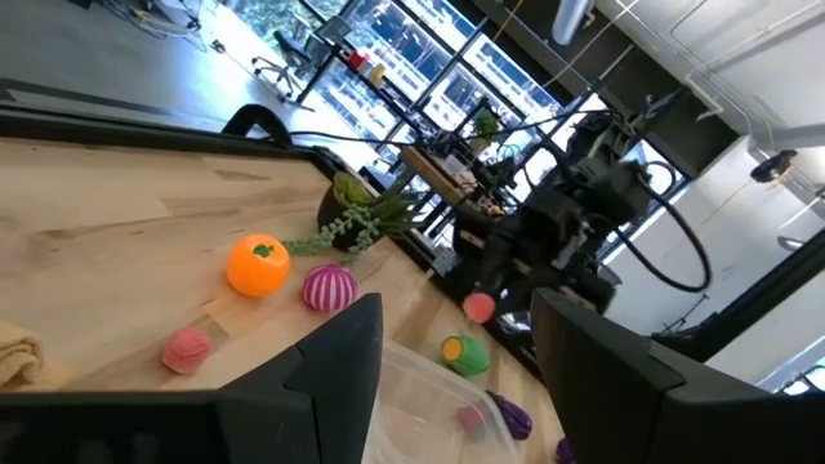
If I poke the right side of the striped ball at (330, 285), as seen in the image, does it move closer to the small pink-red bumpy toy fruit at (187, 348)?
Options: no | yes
yes
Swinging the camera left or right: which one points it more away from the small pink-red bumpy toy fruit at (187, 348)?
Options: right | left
right
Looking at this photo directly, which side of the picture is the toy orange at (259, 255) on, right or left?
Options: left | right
left
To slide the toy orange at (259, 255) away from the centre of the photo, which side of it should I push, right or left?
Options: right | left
right
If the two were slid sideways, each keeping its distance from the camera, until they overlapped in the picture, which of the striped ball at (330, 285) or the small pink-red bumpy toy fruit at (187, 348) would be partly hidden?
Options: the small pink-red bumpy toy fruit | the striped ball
the striped ball
